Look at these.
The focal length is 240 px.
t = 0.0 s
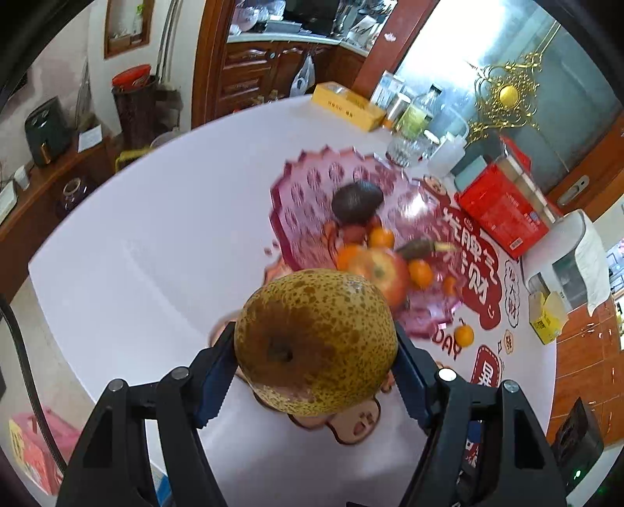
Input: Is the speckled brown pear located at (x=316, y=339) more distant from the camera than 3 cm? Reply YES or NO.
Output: YES
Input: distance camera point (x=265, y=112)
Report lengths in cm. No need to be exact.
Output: 43 cm
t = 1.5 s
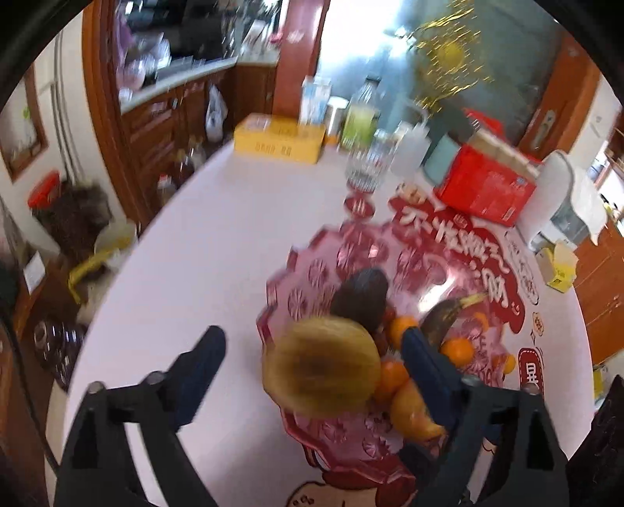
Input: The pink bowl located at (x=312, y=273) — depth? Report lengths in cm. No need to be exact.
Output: 25 cm
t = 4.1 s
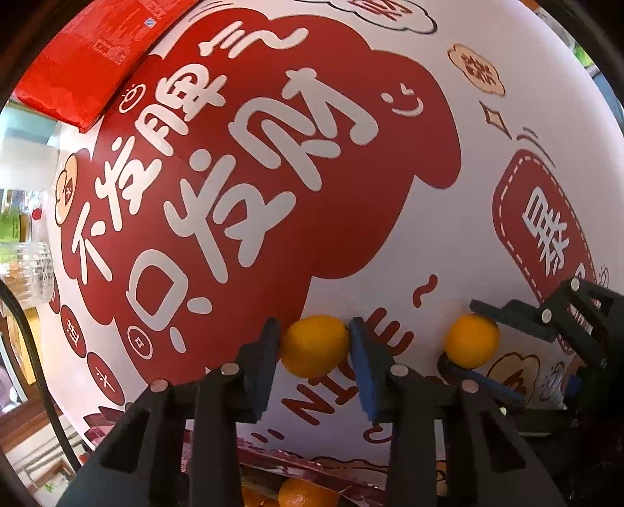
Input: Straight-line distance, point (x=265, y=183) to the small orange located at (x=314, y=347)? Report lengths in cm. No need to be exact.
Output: 9 cm
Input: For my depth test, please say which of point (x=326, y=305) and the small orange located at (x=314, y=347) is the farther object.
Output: Point (x=326, y=305)
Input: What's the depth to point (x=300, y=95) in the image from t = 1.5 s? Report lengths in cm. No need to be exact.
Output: 47 cm
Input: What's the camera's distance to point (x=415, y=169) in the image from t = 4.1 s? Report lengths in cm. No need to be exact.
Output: 12 cm
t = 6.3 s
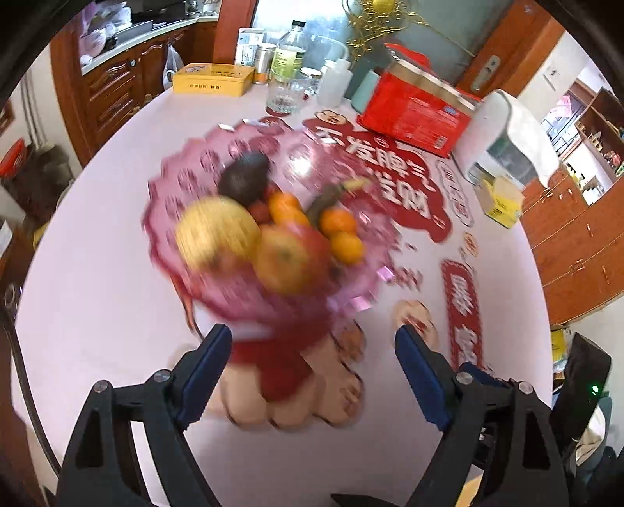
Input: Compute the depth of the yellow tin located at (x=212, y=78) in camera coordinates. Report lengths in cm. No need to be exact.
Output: 38 cm
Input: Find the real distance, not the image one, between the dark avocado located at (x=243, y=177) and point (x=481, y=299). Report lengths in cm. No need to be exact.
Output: 44 cm
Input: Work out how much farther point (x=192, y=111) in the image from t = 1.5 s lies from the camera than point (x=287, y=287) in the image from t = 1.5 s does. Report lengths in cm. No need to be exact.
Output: 96 cm
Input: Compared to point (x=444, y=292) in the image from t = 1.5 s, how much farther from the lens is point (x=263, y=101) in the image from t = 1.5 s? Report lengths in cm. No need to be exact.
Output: 136 cm
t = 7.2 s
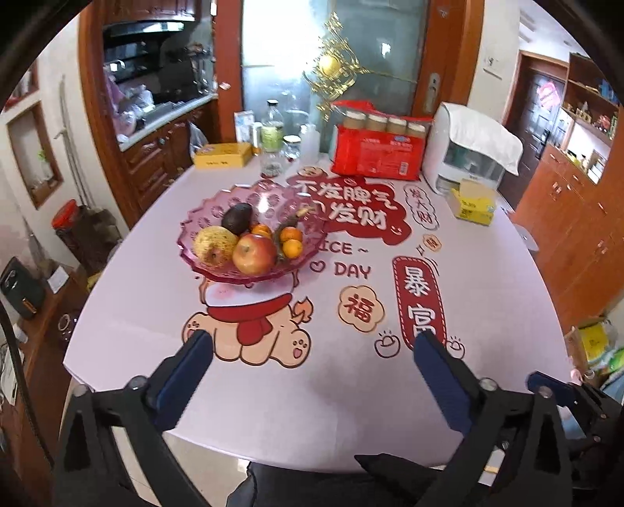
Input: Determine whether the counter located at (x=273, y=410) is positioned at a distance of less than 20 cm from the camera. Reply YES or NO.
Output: NO
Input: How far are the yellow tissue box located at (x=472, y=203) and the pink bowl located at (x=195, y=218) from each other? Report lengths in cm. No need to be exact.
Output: 72 cm
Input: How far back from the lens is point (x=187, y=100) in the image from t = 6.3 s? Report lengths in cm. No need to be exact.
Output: 38 cm
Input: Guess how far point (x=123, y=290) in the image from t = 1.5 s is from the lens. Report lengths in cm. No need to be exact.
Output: 24 cm
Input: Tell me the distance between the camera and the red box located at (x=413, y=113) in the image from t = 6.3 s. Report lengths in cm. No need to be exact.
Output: 43 cm
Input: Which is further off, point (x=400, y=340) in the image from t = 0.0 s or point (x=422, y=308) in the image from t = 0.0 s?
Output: Point (x=422, y=308) in the image from t = 0.0 s
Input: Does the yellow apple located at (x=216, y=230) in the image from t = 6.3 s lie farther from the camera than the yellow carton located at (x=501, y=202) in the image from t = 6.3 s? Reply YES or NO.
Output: NO
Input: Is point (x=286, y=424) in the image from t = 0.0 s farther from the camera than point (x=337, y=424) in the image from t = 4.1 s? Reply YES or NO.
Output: YES
